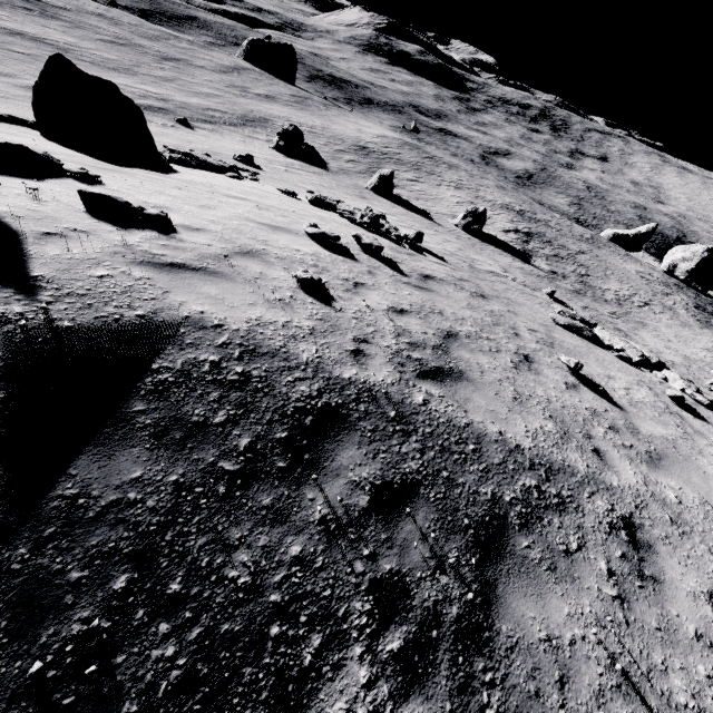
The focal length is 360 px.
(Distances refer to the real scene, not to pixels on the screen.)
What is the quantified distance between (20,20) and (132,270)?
70765 mm

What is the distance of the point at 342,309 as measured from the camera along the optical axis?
5.98m

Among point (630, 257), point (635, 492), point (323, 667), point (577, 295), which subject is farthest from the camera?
point (630, 257)

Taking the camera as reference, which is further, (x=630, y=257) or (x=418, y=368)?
(x=630, y=257)

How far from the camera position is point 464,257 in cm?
2023

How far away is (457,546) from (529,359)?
561 centimetres

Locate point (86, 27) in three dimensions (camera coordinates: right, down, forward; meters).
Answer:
(-40.71, -49.61, 53.72)

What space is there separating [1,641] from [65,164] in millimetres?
9093

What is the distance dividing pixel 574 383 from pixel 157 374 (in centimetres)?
799

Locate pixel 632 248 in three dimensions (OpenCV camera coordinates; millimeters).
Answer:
(47494, -18518, 61406)

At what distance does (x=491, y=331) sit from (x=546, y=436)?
3698mm

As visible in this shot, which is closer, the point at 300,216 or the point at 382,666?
the point at 382,666

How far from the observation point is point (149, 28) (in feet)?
221

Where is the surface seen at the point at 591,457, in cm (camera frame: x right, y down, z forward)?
(353, 152, 537)

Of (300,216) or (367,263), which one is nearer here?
(367,263)

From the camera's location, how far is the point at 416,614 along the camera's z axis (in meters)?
2.99

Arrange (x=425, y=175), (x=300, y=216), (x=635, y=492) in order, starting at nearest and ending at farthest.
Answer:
1. (x=635, y=492)
2. (x=300, y=216)
3. (x=425, y=175)

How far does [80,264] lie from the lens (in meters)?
4.12

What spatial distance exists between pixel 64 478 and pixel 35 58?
54042 mm

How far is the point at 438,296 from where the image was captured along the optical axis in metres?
9.16

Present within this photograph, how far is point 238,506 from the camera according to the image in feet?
9.97

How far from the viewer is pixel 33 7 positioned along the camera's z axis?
52.6 metres

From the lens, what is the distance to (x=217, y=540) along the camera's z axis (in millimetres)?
2822
